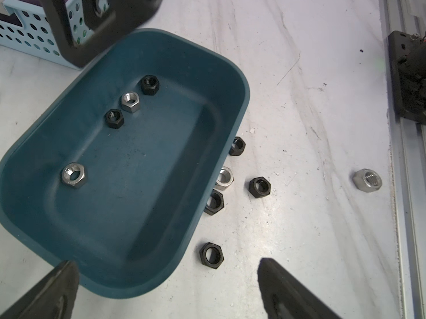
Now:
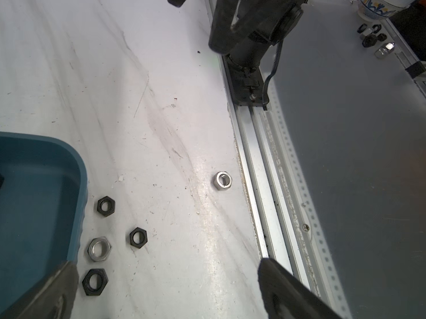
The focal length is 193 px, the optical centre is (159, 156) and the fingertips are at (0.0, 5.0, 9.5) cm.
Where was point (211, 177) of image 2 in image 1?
[351, 172]
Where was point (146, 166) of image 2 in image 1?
[280, 131]
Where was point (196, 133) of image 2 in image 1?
[342, 123]
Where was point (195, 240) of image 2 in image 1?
[318, 223]
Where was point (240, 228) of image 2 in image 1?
[378, 240]
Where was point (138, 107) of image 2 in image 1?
[283, 78]
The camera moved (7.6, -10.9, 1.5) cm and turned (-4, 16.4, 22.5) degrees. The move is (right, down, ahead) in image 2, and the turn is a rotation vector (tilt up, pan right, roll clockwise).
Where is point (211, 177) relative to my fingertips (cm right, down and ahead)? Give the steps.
Same point in image 1: (351, 172)
Lens distortion: small
Corrected for the turn = (351, 172) rotated by (4, -16.4, -22.5) degrees = (257, 106)
Parallax in y = 106 - 177 = -71 px
Pixels from centre = 106 - 156 = -50 px
Depth = (focal length × move down - pixels from centre × move ahead) / parallax = (193 × (-10.9) - (-50) × 1.5) / (-71) = (-2103.7 - (-75)) / (-71) = -2028.7 / (-71) = 28.6 cm
Right of the camera ≈ 7.7 cm
Down from the camera ≈ 2.9 cm
From the fingertips = (right, down, depth) - fingertips = (7.7, 2.9, 28.6) - (0.0, 5.0, 9.5) = (7.7, -2.1, 19.1) cm
Would closing now pinch that exact spot? no
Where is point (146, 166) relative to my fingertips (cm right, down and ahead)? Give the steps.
Same point in image 1: (280, 131)
Lens distortion: small
Corrected for the turn = (280, 131) rotated by (4, -16.4, -22.5) degrees = (197, 91)
Parallax in y = 91 - 166 = -75 px
Pixels from centre = 91 - 156 = -65 px
Depth = (focal length × move down - pixels from centre × move ahead) / parallax = (193 × (-10.9) - (-65) × 1.5) / (-75) = (-2103.7 - (-97.5)) / (-75) = -2006.2 / (-75) = 26.7 cm
Right of the camera = (x - centre x) × depth / focal length = (146 - 159) × 26.7 / 193 = -1.8 cm
Down from the camera = (y - centre y) × depth / focal length = (166 - 156) × 26.7 / 193 = 1.4 cm
From the fingertips = (right, down, depth) - fingertips = (-1.8, 1.4, 26.7) - (0.0, 5.0, 9.5) = (-1.8, -3.6, 17.2) cm
Would closing now pinch that exact spot? no
